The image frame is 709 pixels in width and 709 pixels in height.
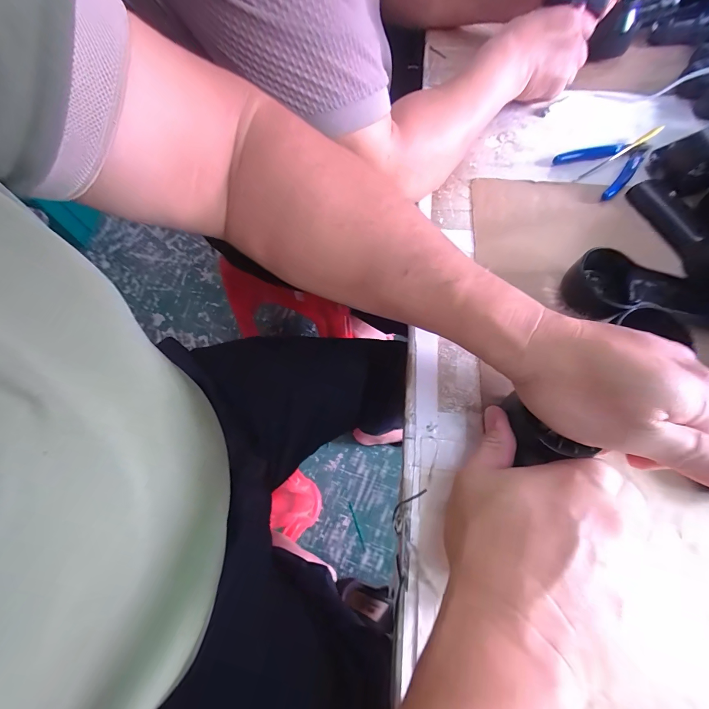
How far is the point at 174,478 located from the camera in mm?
222

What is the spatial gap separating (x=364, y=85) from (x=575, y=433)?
29.6 cm

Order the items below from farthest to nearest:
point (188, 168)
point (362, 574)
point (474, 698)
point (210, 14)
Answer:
point (362, 574), point (210, 14), point (188, 168), point (474, 698)

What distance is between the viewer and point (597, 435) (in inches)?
7.18

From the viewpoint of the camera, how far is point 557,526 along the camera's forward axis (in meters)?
0.17

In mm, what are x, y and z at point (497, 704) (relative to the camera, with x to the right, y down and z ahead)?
(56, 137, 129)

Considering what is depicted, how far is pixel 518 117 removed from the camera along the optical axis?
42.9 cm

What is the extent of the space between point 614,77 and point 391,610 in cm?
107.4

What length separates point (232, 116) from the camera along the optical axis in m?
0.19

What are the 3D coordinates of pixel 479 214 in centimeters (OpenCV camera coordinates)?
(14.4, -16.2, 38.2)

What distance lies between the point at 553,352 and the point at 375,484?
32.41 inches

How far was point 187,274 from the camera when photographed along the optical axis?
120.7cm

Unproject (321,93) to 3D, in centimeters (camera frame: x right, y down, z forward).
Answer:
(-2.6, -20.6, 26.2)

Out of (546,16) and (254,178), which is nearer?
(254,178)

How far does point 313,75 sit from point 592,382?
287mm

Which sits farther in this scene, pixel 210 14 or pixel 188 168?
pixel 210 14

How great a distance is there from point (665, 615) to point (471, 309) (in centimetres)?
23.9

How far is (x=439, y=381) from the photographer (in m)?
0.29

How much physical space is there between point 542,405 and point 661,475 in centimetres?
14.6

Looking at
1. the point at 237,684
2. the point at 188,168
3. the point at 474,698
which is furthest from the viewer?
the point at 237,684

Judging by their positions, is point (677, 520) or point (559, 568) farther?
point (677, 520)

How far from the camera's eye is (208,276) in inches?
48.06

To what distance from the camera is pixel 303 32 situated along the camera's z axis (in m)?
0.23
